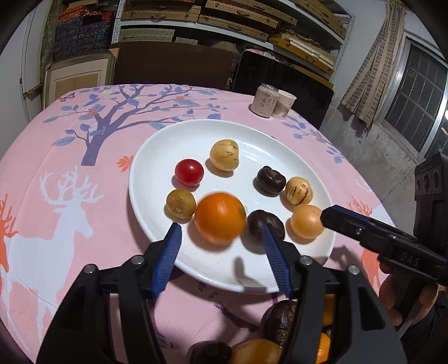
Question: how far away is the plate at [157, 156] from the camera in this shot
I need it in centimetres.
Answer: 19.6 centimetres from the camera.

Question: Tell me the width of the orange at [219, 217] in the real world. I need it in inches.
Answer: It's about 1.7 inches across.

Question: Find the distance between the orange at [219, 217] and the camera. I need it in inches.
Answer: The camera is 5.2 inches from the orange at [219, 217].

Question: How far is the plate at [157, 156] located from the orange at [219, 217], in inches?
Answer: It's about 4.5 inches.

